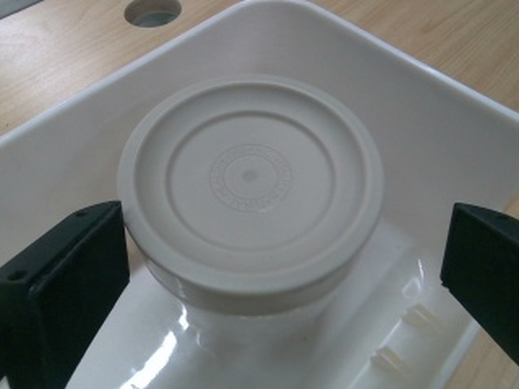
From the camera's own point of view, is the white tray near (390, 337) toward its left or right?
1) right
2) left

1) right

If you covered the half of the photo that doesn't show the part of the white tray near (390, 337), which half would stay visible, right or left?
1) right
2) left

1) right

